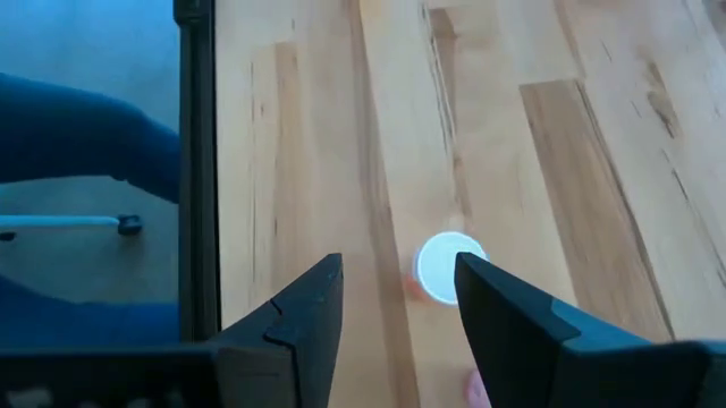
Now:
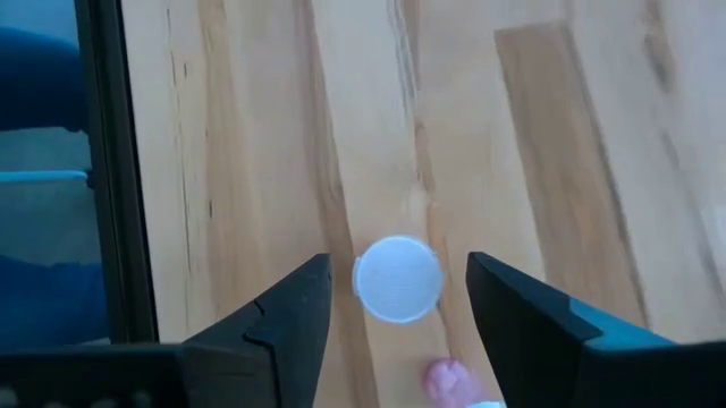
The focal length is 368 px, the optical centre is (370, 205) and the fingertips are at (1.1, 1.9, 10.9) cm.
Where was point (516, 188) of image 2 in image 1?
[543, 212]
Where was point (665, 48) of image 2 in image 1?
[667, 102]
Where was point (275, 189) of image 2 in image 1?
[332, 211]
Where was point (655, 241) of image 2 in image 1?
[673, 262]
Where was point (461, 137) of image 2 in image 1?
[493, 169]
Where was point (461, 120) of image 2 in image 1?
[493, 156]
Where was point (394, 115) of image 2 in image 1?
[435, 150]
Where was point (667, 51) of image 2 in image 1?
[669, 105]
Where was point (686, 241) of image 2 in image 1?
[704, 265]
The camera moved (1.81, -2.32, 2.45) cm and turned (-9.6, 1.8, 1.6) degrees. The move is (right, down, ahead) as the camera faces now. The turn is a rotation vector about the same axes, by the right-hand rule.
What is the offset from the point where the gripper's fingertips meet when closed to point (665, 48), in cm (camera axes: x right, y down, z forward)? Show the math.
Same point in image 1: (667, 102)
Lens distortion: small
With the camera's turn undone = (667, 102) rotated by (9.6, -1.8, -1.6) degrees = (663, 26)
Shift in y = 26 − 48 = -22 px
Pixels from centre = 26 − 205 = -179 px
Depth = (focal length × move down − pixels from centre × move ahead) / shift = (368 × (-2.32) − (-179) × 2.45) / (-22) = (-853.76 − (-438.55)) / (-22) = -415.21 / (-22) = 18.9 cm
Right of the camera ≈ 15.3 cm
Down from the camera ≈ -8.2 cm
Offset = (right, down, depth) − fingertips = (15.3, -8.2, 18.9) − (1.1, 1.9, 10.9) = (14.2, -10.1, 8.0) cm
Would the fingertips close on that exact spot? no
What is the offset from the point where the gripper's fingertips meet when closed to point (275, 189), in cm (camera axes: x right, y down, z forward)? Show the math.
Same point in image 1: (332, 211)
Lens distortion: small
With the camera's turn undone = (332, 211) rotated by (9.6, -1.8, -1.6) degrees = (319, 150)
Shift in x = 319 − 275 = 44 px
Pixels from centre = 319 − 370 = -51 px
Depth = (focal length × move right − pixels from centre × move ahead) / shift = (368 × 1.81 − (-51) × 2.45) / 44 = (666.08 − (-124.95)) / 44 = 791.03 / 44 = 18.0 cm
Right of the camera = (x − centre x) × depth / focal length = (275 − 370) × 18.0 / 368 = -4.6 cm
Down from the camera = (y − centre y) × depth / focal length = (189 − 205) × 18.0 / 368 = -0.8 cm
Offset = (right, down, depth) − fingertips = (-4.6, -0.8, 18.0) − (1.1, 1.9, 10.9) = (-5.7, -2.7, 7.1) cm
Would the fingertips close on that exact spot? no
